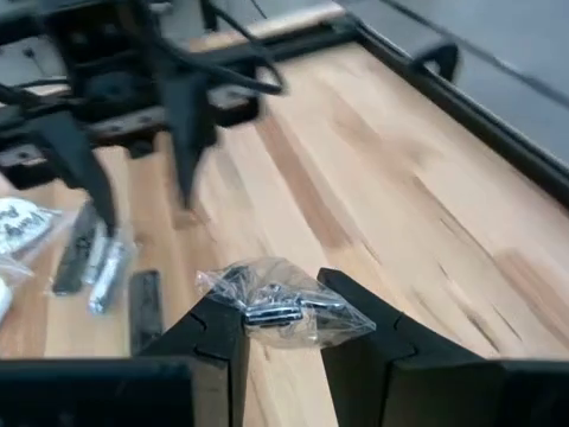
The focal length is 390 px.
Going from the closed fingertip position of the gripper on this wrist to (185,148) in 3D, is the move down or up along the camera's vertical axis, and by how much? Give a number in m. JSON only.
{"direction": "up", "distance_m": 0.055}

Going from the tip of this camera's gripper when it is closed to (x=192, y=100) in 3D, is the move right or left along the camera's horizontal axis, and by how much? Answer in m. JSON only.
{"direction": "left", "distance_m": 0.055}

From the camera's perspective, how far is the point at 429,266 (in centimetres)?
35.2

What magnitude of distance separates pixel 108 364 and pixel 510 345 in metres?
0.334

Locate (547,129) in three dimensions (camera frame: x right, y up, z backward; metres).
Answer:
(1.169, 0.374, -1.837)

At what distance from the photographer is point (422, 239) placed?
0.372 meters

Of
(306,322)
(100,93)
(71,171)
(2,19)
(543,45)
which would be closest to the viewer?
(306,322)

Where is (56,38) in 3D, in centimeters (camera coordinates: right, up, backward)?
(-12.8, 9.8, -20.3)

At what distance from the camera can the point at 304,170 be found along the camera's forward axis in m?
0.449

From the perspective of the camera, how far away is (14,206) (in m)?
0.397

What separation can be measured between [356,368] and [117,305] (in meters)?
0.318

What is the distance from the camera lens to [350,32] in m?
0.643

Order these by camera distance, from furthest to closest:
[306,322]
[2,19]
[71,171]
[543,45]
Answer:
[543,45] > [2,19] > [71,171] > [306,322]

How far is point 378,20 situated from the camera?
2.680 m

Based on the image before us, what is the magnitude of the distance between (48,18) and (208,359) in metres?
0.217

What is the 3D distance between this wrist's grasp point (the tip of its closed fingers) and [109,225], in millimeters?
130

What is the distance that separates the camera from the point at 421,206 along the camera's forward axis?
39.9 centimetres

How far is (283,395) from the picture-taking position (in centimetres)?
28.3

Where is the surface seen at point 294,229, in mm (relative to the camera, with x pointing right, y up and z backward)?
(9, -16, -390)

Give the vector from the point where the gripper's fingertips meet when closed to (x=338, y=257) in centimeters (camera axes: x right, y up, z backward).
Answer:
(4.9, -2.2, -25.3)

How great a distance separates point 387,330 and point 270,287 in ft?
0.087

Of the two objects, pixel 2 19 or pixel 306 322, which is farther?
pixel 2 19

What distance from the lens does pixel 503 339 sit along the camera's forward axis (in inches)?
11.98

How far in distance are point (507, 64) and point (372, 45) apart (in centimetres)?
202.1

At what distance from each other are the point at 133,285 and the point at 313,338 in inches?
12.23

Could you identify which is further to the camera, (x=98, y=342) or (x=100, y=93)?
(x=98, y=342)
